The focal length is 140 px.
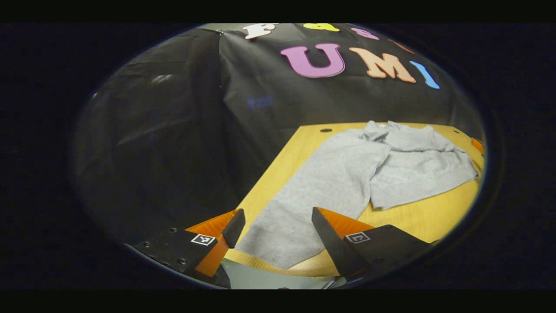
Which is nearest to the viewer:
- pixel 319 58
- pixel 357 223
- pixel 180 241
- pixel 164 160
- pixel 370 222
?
pixel 180 241

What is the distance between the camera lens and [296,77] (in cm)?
63.8

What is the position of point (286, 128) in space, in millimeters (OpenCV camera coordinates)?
(44, -215, 801)

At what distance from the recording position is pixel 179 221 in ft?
1.365

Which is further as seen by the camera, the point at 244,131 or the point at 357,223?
the point at 244,131

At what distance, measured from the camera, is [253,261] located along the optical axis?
5.24 inches

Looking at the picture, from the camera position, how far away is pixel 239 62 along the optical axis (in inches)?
23.37

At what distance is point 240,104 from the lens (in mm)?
736

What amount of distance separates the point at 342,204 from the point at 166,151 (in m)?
0.569

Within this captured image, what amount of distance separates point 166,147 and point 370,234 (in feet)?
1.936

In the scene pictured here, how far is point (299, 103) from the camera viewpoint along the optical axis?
72.0cm

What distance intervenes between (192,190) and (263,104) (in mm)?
632

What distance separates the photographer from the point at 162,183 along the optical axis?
375mm

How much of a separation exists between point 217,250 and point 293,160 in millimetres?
375

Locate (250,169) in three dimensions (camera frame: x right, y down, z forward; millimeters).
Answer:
(-179, 62, 864)

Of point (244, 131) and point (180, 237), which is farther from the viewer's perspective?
point (244, 131)

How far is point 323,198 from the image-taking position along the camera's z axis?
230 mm

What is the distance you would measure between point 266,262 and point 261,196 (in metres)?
0.180

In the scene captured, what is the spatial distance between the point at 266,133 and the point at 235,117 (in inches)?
8.94

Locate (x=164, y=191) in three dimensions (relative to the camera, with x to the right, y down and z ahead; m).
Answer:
(-0.435, 0.130, 0.379)

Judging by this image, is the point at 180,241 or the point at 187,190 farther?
the point at 187,190

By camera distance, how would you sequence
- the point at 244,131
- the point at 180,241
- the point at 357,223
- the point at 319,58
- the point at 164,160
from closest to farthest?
the point at 180,241
the point at 357,223
the point at 164,160
the point at 319,58
the point at 244,131

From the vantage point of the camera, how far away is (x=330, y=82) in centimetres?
62.6
